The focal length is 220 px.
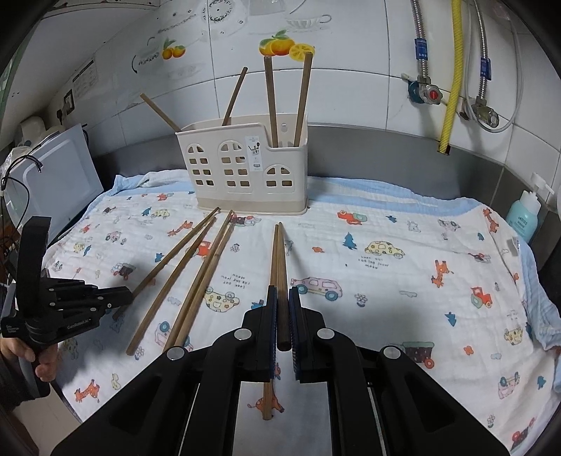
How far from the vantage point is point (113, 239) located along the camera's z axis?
1.051 feet

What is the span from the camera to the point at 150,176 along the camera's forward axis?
45.7 centimetres

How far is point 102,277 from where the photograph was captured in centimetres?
24.9

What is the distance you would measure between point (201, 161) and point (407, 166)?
0.365 metres

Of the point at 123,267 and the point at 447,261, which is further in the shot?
the point at 123,267

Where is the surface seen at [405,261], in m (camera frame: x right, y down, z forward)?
(0.159, 0.029, 0.240)

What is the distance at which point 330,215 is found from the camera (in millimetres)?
324

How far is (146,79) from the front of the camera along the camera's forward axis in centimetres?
33.4

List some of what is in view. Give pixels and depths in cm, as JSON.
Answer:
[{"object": "holder", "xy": [245, 168], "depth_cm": 29.0}]

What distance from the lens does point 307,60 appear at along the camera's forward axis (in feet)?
0.481

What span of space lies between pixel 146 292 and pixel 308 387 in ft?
0.714

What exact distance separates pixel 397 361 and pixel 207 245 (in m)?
0.276

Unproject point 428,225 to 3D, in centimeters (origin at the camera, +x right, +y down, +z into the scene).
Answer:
(24.0, -2.2, 28.9)

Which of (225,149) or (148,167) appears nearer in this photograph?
(225,149)

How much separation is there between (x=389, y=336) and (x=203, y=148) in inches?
12.93

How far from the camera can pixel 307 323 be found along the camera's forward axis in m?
0.087

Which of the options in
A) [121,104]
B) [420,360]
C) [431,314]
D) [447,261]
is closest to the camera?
[420,360]

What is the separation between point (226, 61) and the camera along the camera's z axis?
30.4cm
